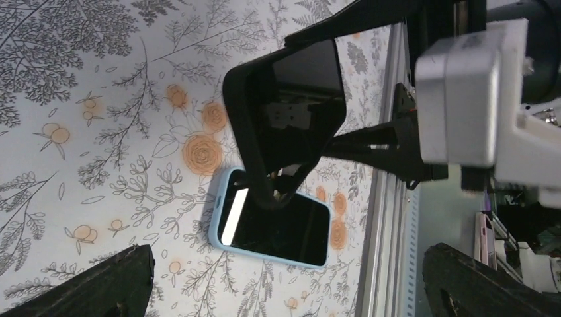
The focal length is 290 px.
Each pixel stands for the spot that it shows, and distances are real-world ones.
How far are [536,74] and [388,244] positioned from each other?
0.342 meters

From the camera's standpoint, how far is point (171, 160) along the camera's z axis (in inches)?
9.31

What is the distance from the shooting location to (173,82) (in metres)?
0.251

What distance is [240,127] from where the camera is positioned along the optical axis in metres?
0.133

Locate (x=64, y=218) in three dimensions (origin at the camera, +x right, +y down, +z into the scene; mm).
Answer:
(-139, 39, 181)

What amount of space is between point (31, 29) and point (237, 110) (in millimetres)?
171

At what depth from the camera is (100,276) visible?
70 mm

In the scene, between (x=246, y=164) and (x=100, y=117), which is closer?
(x=246, y=164)

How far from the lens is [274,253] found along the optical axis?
275mm

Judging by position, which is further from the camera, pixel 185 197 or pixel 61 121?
pixel 185 197

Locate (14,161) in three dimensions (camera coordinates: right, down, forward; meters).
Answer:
(-0.161, 0.002, 0.171)

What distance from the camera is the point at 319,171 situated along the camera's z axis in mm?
364

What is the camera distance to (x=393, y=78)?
1.850 feet

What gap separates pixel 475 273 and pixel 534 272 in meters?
1.073

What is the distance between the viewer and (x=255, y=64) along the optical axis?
0.137m

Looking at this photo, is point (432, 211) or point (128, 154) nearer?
point (128, 154)

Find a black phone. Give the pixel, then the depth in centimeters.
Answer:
(311, 73), 19.3 centimeters

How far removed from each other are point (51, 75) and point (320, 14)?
0.364 m
